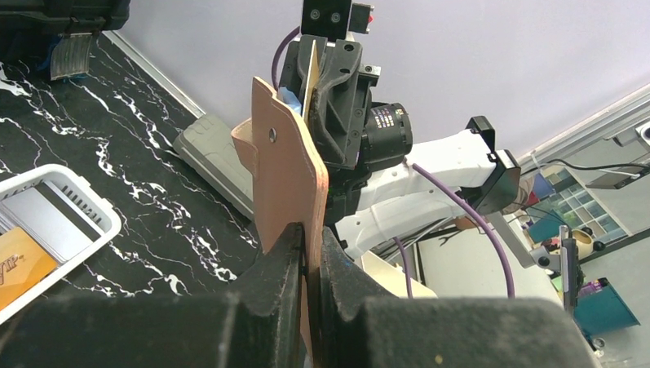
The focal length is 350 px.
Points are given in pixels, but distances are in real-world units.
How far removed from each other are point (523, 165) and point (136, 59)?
81.7 centimetres

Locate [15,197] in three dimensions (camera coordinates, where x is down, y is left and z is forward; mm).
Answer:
(14, 319, 350)

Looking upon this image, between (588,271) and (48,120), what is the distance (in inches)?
122.14

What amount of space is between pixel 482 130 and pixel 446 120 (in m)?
0.306

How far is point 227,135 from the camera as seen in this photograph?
2.177ft

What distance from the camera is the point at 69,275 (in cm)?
37.0

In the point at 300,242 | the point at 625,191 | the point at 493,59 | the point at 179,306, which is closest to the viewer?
the point at 179,306

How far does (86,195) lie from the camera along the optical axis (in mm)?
394

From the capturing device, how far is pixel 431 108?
2.433 feet

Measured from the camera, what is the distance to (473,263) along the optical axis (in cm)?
278.2

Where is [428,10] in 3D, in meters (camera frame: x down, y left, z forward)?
(-0.315, -0.188, 0.646)

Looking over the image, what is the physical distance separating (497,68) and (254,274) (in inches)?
29.11

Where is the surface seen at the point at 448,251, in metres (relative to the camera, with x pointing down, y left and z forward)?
(0.579, -1.052, 3.035)

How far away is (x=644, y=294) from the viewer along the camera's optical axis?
2.191 metres

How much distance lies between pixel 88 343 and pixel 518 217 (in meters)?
3.717

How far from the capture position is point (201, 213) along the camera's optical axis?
1.870ft

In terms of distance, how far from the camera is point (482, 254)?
278.3 cm

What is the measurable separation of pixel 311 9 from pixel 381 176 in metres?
0.197

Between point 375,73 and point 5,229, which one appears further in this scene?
point 5,229

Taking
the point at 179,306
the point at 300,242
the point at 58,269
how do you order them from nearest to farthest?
the point at 179,306, the point at 300,242, the point at 58,269

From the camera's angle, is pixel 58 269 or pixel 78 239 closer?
pixel 58 269

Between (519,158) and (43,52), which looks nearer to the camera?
(43,52)

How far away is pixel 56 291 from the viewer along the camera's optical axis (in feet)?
1.157
